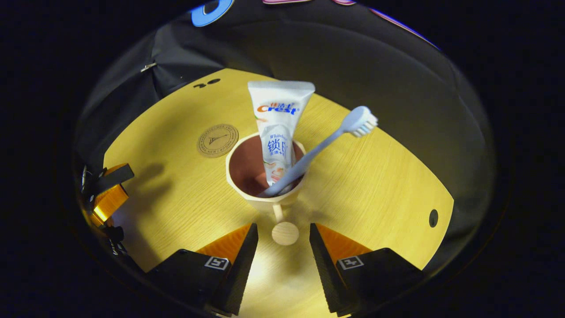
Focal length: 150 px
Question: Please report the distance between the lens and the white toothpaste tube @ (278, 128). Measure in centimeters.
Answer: 11

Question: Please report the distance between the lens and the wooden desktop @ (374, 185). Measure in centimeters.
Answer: 21

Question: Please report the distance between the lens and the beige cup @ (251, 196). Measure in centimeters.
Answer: 10

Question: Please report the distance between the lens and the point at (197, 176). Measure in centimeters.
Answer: 21

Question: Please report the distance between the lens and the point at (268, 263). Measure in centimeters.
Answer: 14

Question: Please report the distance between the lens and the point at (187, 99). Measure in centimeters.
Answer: 36

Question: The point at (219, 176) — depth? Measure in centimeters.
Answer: 21

